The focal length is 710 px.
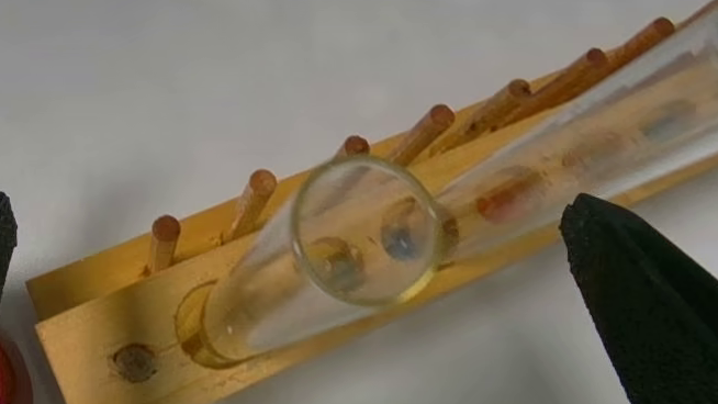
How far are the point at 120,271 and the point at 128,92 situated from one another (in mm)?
78

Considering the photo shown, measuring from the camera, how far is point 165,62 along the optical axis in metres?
0.281

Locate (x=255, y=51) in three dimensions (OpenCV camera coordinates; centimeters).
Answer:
(-4.4, -6.2, 29.4)

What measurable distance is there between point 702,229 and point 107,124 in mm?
252

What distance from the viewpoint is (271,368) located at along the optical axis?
170mm

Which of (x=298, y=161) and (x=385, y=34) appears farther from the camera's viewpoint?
(x=385, y=34)

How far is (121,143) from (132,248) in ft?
0.159

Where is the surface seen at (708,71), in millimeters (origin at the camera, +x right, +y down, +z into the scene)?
(46, -17, 105)

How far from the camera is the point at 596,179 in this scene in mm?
136

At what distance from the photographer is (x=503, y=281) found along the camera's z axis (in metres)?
0.293

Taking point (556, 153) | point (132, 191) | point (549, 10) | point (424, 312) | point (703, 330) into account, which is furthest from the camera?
point (549, 10)

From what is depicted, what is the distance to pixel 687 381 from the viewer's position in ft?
0.316

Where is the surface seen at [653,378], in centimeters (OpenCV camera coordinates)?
(3.9, 2.4, 10.3)

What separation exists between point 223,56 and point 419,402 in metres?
0.157

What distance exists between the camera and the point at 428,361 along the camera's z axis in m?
0.274

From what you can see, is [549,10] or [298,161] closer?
[298,161]

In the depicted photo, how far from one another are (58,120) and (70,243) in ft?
0.163

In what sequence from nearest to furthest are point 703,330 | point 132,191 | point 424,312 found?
1. point 703,330
2. point 132,191
3. point 424,312

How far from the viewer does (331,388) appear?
259 mm

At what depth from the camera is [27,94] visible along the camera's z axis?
0.852 feet

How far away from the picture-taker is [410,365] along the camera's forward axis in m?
0.271

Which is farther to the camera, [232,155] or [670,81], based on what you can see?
[232,155]

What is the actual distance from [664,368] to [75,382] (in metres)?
0.120
